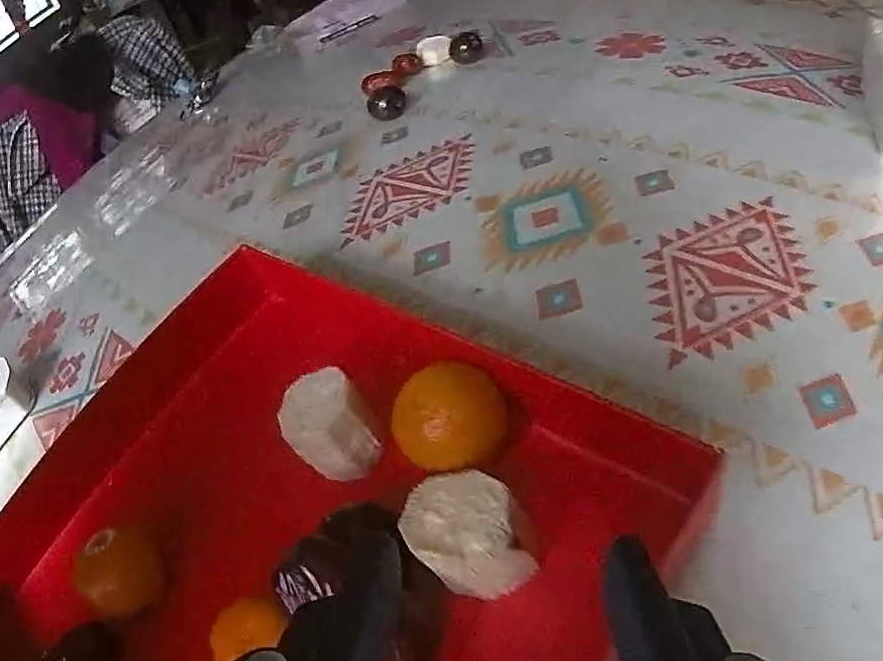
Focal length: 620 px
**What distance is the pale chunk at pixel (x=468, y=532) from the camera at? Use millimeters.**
Approximately 161 mm.

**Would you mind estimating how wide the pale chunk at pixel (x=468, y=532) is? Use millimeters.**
Approximately 31 mm.

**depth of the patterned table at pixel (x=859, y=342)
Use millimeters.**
Approximately 194 mm.

